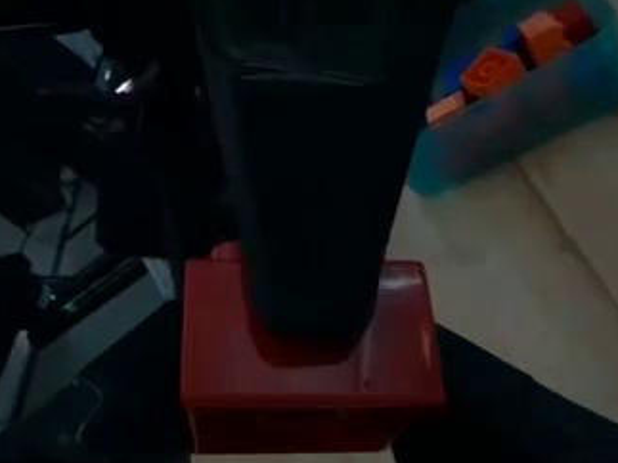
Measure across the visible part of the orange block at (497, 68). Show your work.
True size ≈ 4.1 cm
Endpoints: (473, 93), (514, 53)
Size in the image = √((514 - 473)² + (93 - 53)²) = 57 px
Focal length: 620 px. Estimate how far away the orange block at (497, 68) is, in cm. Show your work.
Distance from the camera = focal length · true size / size in the image = 620 · 4.1 / 57 = 44.6 cm
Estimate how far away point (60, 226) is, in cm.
367.0
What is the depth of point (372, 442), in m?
0.090
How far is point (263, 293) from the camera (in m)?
0.075
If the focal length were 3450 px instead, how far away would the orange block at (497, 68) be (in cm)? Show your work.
Distance from the camera = focal length · true size / size in the image = 3450 · 4.1 / 57 = 248.2 cm
